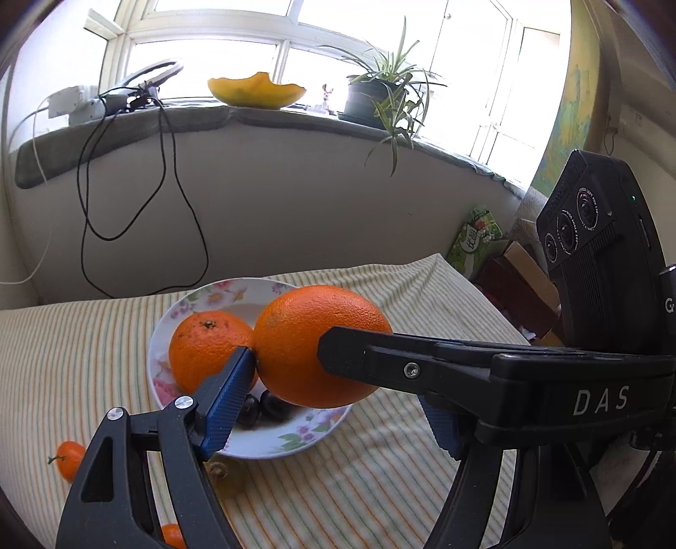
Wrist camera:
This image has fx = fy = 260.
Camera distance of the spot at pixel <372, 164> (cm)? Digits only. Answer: 49.4
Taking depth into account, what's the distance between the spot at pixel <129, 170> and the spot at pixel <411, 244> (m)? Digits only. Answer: 0.696
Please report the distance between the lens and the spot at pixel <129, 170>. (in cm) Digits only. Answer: 28.1
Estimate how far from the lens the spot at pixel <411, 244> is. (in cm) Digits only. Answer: 71.8
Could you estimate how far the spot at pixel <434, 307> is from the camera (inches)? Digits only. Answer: 13.6
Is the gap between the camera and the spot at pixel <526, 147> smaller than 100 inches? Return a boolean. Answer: True
